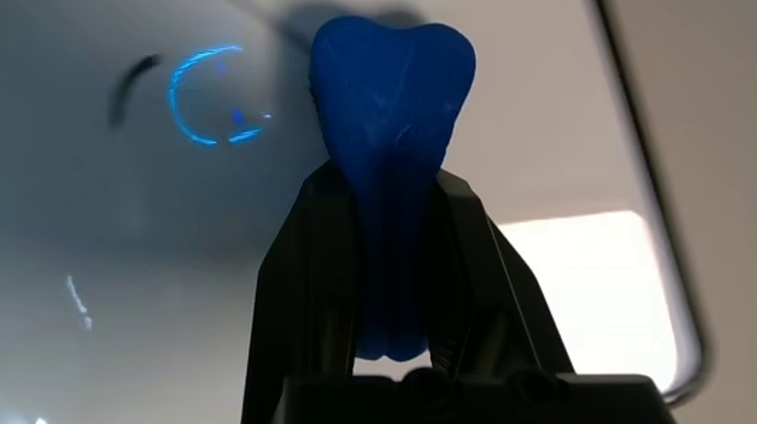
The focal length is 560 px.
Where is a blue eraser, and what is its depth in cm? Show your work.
Pixel: (394, 132)
Edges: (363, 358), (396, 28)
Apparent span = sqrt((396 - 363)^2 + (358 - 28)^2) = 332 px
Actual span ≈ 7.3 cm
Depth = focal length * actual span / apparent span = 560 * 7.3 / 332 = 12.3 cm
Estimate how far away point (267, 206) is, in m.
0.15
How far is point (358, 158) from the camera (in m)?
0.12
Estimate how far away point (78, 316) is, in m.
0.14
